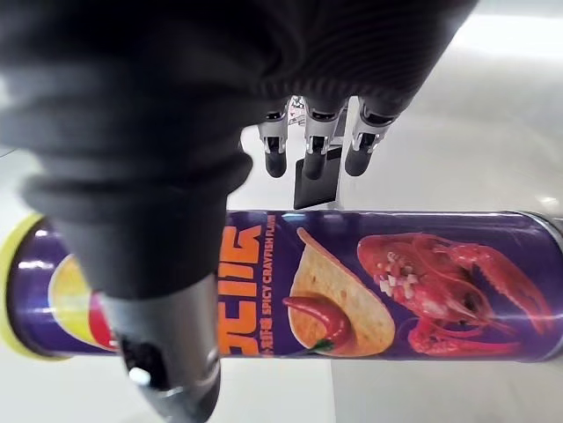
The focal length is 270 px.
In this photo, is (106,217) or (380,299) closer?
(106,217)

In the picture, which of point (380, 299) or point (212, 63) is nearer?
point (212, 63)

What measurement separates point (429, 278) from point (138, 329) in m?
0.103

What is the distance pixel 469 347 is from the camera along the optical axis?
10.6 centimetres

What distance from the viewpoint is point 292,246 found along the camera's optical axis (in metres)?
0.110

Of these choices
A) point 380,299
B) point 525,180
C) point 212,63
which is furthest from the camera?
point 525,180

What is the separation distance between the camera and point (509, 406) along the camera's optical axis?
0.141 m

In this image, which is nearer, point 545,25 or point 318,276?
point 318,276

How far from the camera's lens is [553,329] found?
0.337 ft

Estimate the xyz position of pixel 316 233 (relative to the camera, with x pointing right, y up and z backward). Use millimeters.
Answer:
(18, -5, -112)

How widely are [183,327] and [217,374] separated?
0.079 feet

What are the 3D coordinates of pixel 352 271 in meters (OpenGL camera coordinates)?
(0.032, -0.020, -0.107)

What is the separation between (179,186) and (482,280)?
118 millimetres

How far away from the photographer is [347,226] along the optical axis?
114 mm

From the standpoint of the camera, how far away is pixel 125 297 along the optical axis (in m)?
0.060

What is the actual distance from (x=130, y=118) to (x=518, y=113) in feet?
0.870

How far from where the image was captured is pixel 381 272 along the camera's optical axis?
10.7 cm

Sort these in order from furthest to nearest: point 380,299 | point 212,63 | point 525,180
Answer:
point 525,180 → point 380,299 → point 212,63

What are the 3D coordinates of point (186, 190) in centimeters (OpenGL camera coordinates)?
(-1.7, 0.6, -5.2)

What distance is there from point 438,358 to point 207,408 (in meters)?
0.093

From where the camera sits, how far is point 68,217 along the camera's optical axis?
1.98 inches

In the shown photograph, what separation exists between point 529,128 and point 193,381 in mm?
261

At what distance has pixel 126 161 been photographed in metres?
0.046
